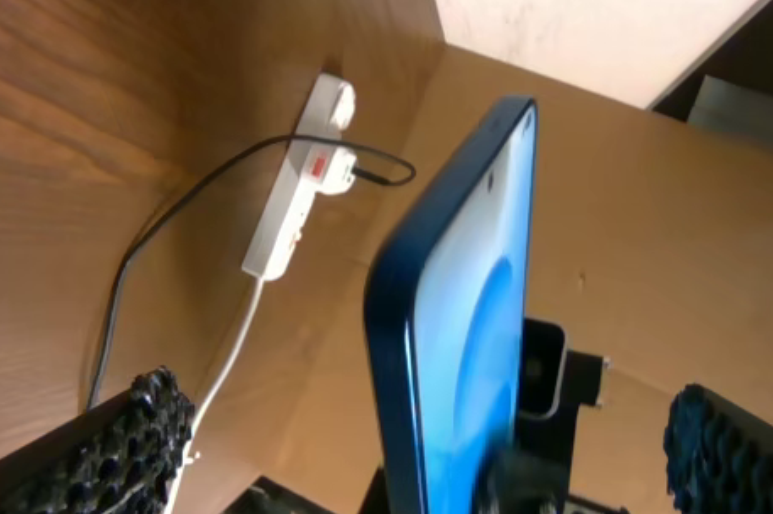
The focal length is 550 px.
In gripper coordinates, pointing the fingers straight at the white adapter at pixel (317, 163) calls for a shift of 4.1 inches left and 4.1 inches down.
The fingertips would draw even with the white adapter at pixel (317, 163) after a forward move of 16.0 inches.
